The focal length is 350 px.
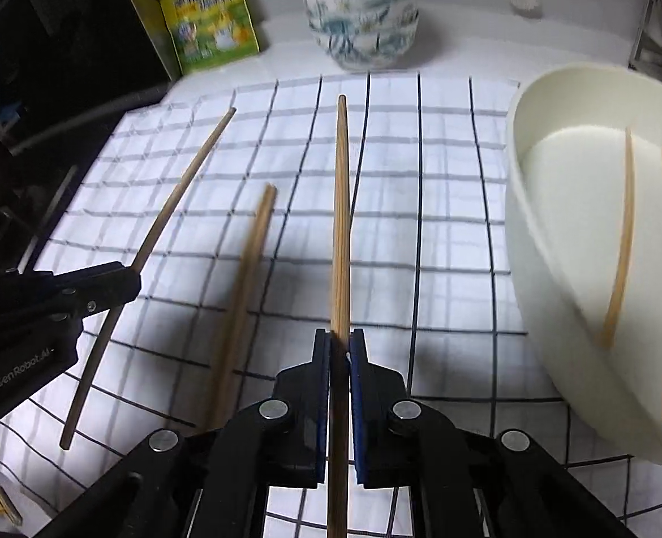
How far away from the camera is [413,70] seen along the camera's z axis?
1.064 feet

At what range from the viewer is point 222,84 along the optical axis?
1.273ft

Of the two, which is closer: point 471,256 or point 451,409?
point 451,409

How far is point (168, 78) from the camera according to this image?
1.335 ft

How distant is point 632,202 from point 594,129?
0.258 ft

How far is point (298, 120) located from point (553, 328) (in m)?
0.271

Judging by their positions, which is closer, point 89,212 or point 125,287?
point 125,287

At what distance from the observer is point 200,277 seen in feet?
0.780

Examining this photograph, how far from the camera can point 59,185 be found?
0.360 meters

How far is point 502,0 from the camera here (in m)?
0.303

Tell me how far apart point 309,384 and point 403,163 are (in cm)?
21.0

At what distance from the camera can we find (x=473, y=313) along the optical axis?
191 mm

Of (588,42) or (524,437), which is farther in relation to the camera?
(588,42)

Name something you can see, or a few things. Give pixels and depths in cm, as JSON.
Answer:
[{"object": "cream oval dish", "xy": [550, 272], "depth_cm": 11.0}]

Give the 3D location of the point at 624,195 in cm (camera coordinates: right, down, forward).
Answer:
(21.2, -5.2, 18.0)

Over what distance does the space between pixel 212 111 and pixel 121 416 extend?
0.303 m

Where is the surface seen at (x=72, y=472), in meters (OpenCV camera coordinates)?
(-0.195, 0.154, 0.173)

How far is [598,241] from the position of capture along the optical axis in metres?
0.170
